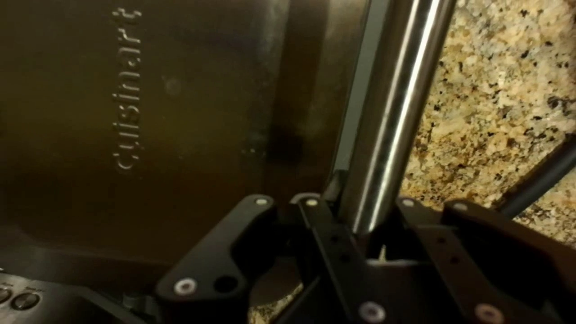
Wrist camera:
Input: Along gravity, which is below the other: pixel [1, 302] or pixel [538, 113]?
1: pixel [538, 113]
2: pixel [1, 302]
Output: 1
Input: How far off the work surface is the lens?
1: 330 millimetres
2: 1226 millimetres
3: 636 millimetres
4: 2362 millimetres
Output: 1
